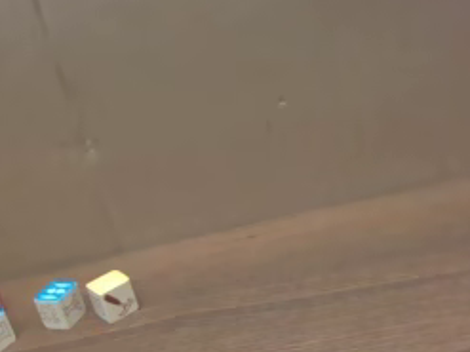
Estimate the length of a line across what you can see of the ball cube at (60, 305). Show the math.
Physical span: about 4.4 cm
Edges: (51, 281), (69, 327)
Apparent span = sqrt((69 - 51)^2 + (327 - 281)^2) = 49 px
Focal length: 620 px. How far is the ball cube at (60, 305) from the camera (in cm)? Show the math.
Depth = focal length * physical span / apparent span = 620 * 4.4 / 49 = 55.7 cm
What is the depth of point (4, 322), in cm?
53.2
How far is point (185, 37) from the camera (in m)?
0.559
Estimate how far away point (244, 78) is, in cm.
57.0
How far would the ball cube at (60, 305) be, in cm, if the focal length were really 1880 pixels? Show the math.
Depth = focal length * physical span / apparent span = 1880 * 4.4 / 49 = 168.8 cm
